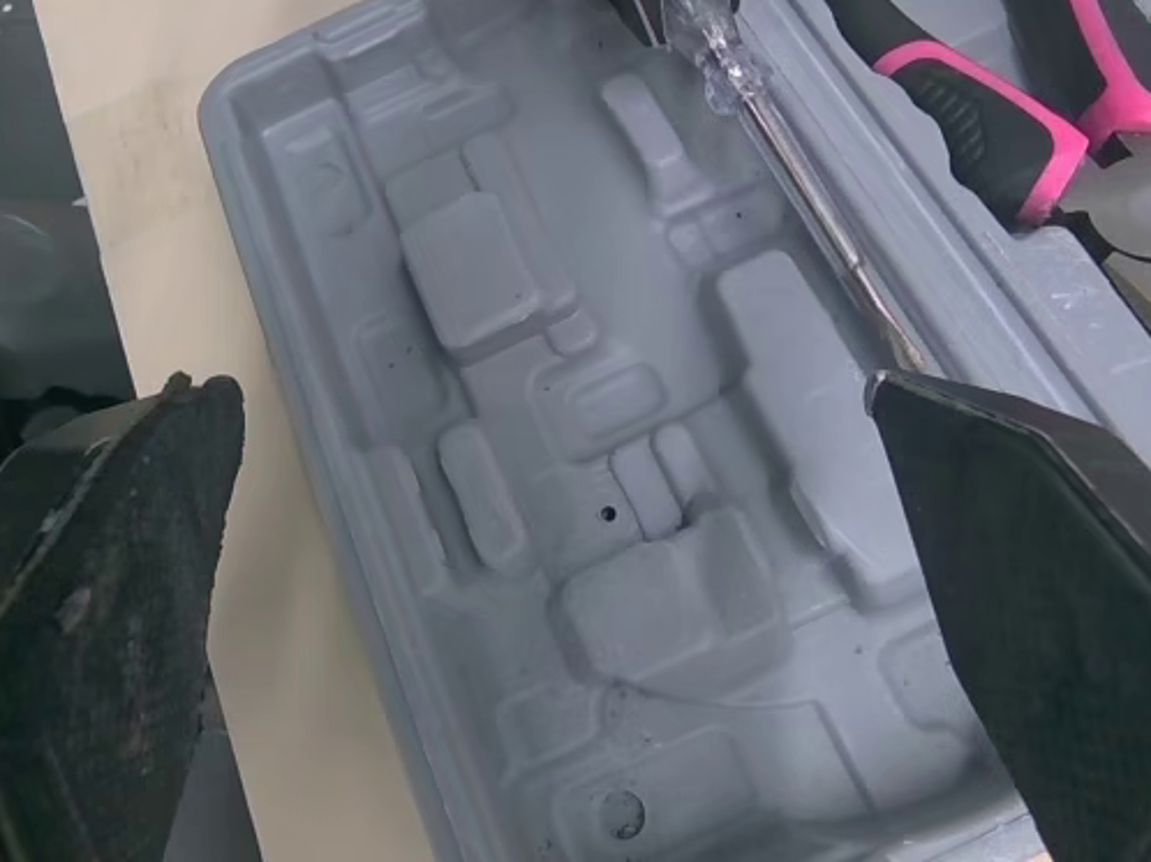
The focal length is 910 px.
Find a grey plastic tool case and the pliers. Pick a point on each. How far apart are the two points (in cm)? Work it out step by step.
Grey plastic tool case: pixel (572, 352), depth ≈ 18.0 cm
Pliers: pixel (1115, 174), depth ≈ 16.2 cm
Offset across the image ≈ 10.3 cm
Depth offset = 18.0 - 16.2 = 1.8 cm
Total distance = √(offset across the image² + depth offset²) = √(10.3² + 1.8²) = 10.5 cm
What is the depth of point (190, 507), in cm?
8.3
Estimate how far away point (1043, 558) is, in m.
0.068
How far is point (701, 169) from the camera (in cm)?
18.7
